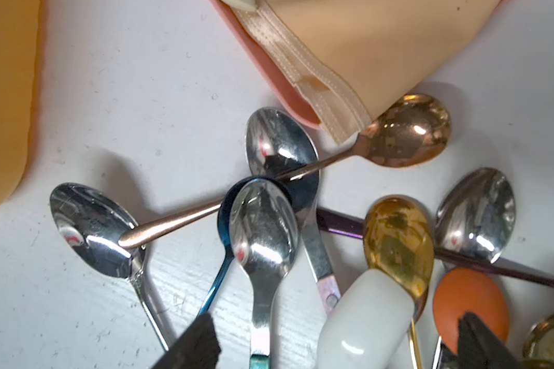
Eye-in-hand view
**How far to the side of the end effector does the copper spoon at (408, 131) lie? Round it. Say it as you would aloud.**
Right: four centimetres

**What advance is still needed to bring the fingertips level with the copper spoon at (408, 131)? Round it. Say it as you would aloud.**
Eleven centimetres

